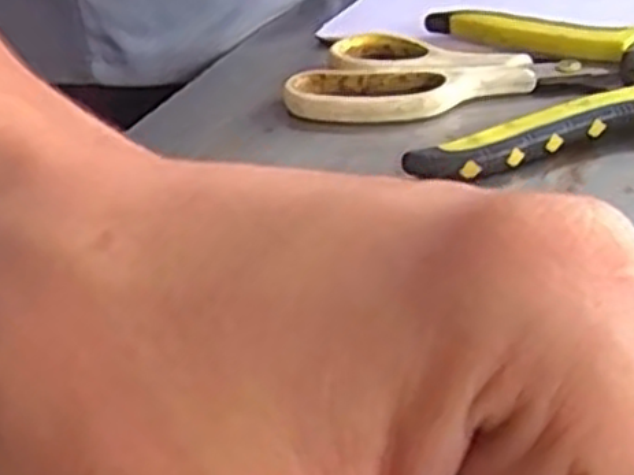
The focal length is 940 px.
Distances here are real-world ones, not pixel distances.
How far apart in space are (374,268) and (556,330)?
2.0cm

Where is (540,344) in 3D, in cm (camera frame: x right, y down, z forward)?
(2.1, 1.0, 8.7)

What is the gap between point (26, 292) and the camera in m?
0.11

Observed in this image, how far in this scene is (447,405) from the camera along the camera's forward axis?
0.09 m

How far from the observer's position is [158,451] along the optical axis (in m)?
0.10

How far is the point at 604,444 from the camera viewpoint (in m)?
0.09

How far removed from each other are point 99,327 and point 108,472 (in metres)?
0.01

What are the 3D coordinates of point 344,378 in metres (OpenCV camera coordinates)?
(0.003, 0.014, 0.095)

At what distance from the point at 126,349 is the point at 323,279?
2.2cm

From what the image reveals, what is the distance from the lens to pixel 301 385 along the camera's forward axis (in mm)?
96

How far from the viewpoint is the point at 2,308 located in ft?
0.35

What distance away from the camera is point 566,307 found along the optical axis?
87mm

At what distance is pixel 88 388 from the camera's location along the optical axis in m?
0.10

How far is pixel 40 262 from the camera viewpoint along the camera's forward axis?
108mm

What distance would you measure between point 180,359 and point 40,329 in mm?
17

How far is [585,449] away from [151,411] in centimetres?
4.3

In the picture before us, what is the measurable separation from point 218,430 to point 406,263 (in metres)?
0.03

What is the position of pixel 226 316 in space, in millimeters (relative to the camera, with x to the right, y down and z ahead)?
(-9, 8, 100)
